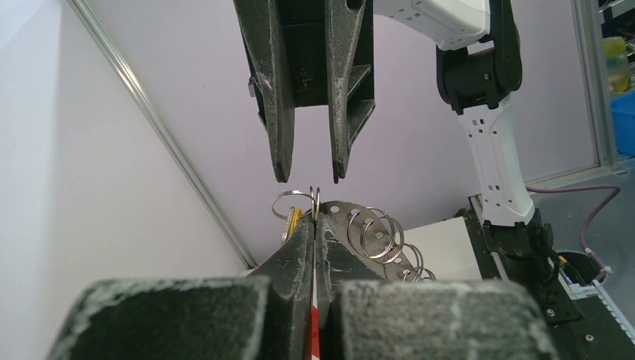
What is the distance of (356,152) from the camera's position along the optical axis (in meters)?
0.86

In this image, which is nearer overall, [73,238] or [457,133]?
[73,238]

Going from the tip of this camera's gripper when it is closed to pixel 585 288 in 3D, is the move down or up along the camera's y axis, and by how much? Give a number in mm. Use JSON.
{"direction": "down", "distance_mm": 153}

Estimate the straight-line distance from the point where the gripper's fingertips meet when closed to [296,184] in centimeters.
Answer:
80.1

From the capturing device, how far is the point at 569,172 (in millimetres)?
759

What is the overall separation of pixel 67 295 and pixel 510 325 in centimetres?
80.2

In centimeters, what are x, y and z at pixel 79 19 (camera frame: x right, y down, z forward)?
(-62.7, -42.2, 83.1)

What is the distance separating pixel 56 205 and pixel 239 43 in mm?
539

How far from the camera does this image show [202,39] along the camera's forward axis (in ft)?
2.67

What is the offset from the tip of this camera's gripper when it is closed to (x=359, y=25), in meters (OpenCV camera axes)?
(0.020, -0.091, 0.002)

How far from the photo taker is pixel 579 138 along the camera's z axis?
72.9cm

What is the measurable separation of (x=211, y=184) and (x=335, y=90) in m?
0.94

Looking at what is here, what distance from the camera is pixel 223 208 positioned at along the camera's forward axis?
1042mm

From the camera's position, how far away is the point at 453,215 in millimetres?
888

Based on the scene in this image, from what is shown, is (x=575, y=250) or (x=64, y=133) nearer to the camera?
(x=575, y=250)

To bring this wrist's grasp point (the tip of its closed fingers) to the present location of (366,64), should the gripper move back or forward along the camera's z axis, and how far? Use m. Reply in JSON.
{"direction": "forward", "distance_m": 0.040}

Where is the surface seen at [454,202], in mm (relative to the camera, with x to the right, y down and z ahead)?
(367, 58, 868)

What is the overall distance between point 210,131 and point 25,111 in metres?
0.40

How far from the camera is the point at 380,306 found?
32 mm

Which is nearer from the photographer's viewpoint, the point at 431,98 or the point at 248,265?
the point at 431,98

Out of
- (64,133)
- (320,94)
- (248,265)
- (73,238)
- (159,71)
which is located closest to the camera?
(320,94)

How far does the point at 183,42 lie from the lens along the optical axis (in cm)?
82.6

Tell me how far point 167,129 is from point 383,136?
0.62m

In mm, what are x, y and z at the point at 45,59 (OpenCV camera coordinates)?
(-621, -275, 723)

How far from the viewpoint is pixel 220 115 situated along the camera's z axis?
2.950 feet

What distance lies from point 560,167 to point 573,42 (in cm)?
28.2

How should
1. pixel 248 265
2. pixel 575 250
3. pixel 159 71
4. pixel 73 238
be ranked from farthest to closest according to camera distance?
pixel 248 265
pixel 159 71
pixel 73 238
pixel 575 250
